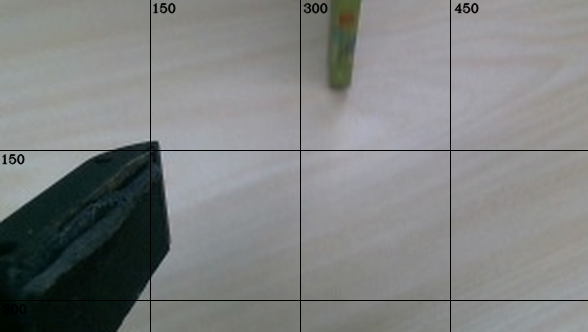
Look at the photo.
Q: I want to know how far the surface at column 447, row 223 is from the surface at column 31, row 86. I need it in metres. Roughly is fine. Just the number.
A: 0.18
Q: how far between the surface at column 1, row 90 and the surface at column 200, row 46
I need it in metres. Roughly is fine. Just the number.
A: 0.08
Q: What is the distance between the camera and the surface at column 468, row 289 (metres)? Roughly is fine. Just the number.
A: 0.17
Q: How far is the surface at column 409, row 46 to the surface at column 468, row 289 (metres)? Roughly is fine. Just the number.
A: 0.12
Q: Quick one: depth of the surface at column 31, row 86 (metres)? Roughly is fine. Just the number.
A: 0.21
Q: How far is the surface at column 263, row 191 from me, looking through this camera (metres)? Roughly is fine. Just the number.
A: 0.19
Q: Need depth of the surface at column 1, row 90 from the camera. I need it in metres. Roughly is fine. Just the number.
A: 0.21
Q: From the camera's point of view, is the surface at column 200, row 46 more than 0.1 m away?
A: Yes
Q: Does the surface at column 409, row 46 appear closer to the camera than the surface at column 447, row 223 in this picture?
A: No
